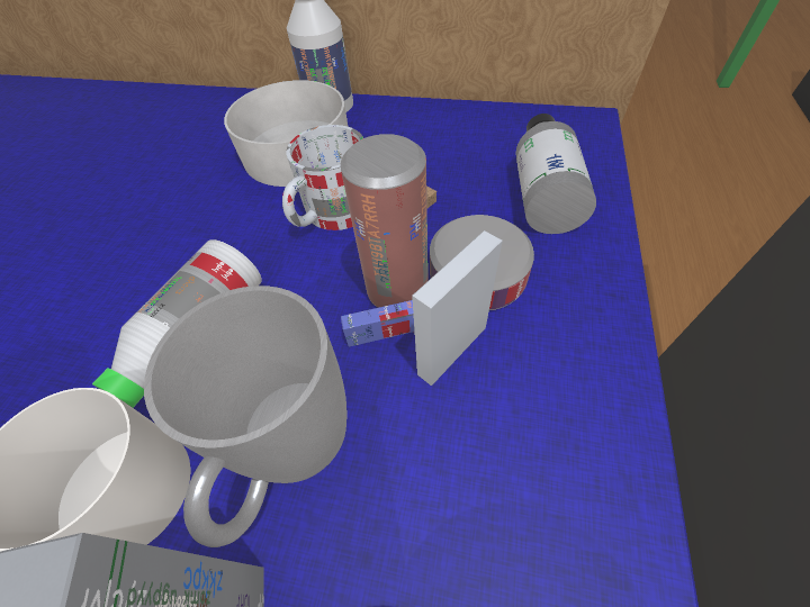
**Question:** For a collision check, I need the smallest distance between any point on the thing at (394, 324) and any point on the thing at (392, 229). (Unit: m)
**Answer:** 0.006

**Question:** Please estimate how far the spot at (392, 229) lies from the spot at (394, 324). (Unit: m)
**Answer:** 0.082

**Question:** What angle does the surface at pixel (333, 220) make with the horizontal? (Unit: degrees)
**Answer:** 89

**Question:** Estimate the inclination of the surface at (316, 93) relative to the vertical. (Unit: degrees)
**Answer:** 1

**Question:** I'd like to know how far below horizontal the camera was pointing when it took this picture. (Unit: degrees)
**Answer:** 54

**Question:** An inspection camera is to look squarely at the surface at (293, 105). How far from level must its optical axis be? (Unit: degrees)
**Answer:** 2

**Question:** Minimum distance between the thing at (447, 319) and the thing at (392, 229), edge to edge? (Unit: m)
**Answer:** 0.041

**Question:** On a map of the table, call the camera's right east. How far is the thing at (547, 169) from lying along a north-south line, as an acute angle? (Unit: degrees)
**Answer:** 8

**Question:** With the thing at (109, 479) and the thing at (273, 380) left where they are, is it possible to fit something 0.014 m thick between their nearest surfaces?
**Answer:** Yes.

